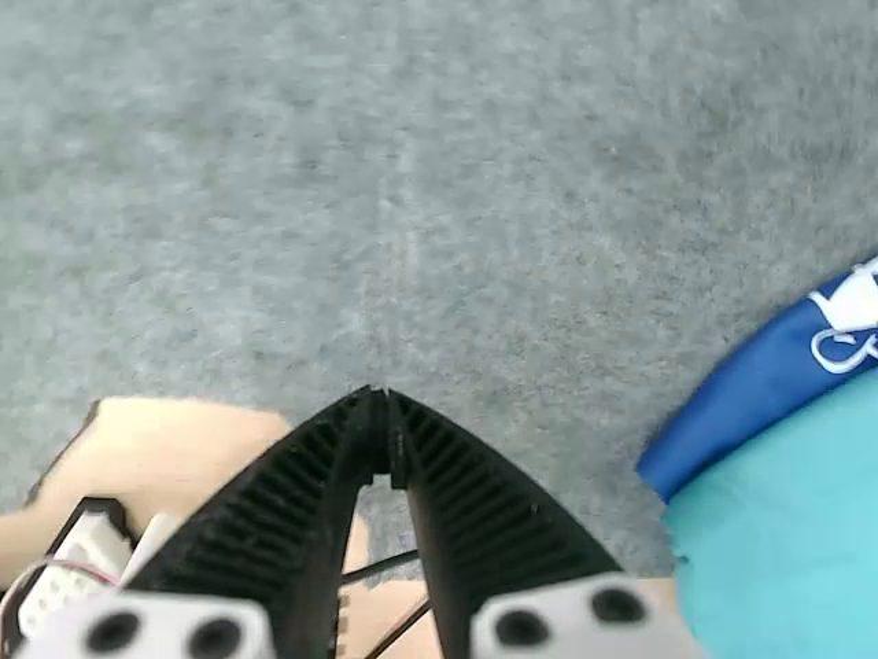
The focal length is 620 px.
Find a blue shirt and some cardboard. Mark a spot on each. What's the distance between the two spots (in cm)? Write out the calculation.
Blue shirt: pixel (768, 398), depth ≈ 25.6 cm
Cardboard: pixel (180, 440), depth ≈ 25.8 cm
Gap across the image ≈ 24.2 cm
Depth gap = 25.8 − 25.6 = 0.2 cm
Straight-line distance = √(gap across the image² + depth gap²) = √(24.2² + 0.2²) = 24.2 cm
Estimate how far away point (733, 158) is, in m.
0.235
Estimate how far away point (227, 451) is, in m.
0.261
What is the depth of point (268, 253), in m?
0.236
